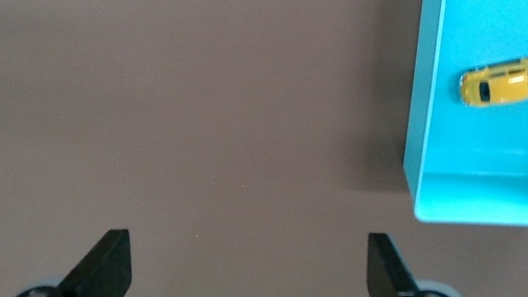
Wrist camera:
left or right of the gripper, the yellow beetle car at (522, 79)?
Pretty sure it's right.
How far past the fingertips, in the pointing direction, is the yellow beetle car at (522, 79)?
That'd be 0.305 meters.
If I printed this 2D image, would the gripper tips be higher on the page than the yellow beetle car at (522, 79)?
No.
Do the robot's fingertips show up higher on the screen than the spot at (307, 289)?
Yes.
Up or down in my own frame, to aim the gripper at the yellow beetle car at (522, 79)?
You'd move up.
